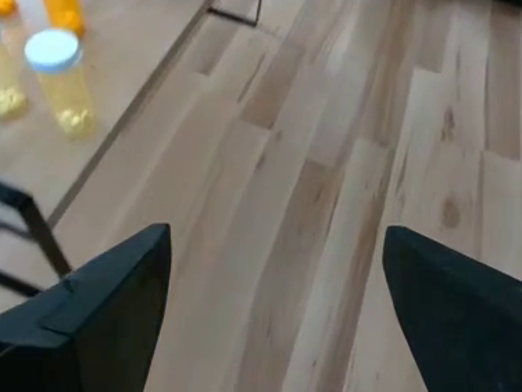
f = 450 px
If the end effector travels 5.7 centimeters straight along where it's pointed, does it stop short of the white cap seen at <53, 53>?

Yes

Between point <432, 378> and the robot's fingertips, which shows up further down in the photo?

Point <432, 378>

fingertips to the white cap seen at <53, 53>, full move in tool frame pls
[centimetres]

10.7 left / 3.3 up / 13.3 forward

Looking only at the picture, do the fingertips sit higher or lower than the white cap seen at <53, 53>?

Lower

